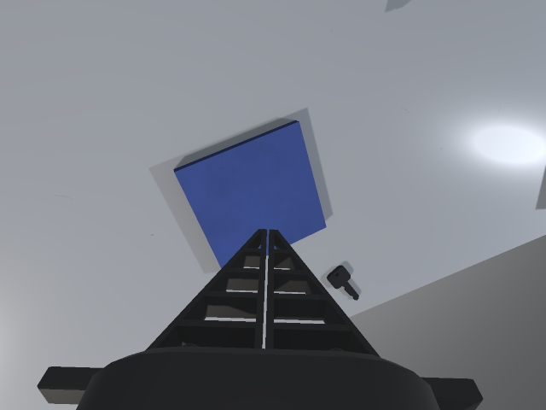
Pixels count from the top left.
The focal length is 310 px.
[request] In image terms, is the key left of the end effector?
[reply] no
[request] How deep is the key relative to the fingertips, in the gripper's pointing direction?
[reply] approximately 9.1 centimetres
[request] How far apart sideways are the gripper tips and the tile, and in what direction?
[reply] 1.1 centimetres to the left
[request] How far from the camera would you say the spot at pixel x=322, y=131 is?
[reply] approximately 23.0 centimetres
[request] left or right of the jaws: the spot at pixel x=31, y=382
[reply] left
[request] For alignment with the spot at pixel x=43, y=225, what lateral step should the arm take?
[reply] 13.7 centimetres to the left
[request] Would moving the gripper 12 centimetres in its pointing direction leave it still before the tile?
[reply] no
